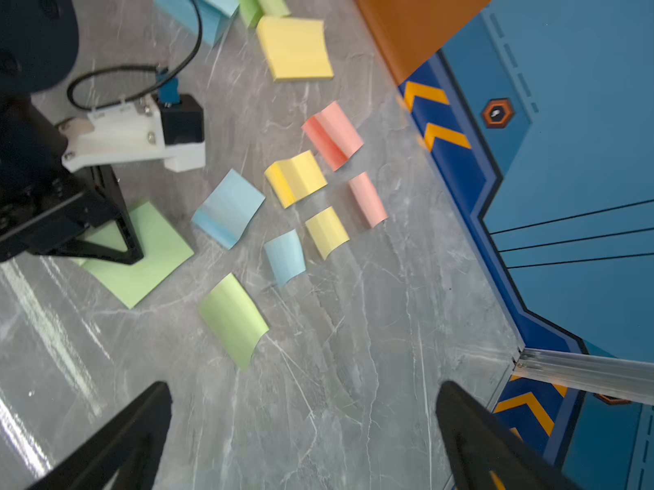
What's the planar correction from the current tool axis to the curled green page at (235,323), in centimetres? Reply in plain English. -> Aligning the claw with the curled green page at (235,323) in the end effector's frame takes 8.0 centimetres to the left and 12.9 centimetres down.
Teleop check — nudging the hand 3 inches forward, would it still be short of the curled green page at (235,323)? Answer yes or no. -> yes
